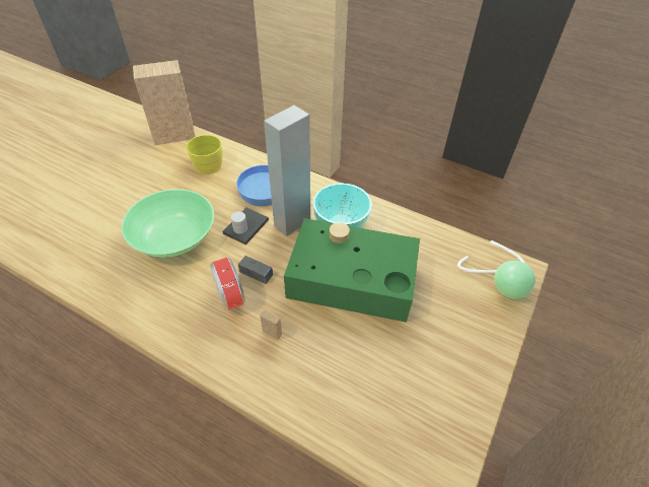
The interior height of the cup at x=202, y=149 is 5 centimeters.
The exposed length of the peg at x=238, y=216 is 3 centimeters.
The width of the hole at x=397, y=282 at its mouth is 4 centimeters.
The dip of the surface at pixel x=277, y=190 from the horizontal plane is 90 deg.
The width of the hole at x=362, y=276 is 3 centimeters.
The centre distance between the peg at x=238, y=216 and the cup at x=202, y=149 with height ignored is 22 centimeters.
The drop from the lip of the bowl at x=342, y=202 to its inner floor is 6 centimeters.
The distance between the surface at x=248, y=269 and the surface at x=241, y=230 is 10 centimeters.
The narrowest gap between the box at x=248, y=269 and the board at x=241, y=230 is 4 centimeters.
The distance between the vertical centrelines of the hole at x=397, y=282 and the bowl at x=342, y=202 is 21 centimeters.
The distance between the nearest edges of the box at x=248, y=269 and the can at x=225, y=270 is 2 centimeters.
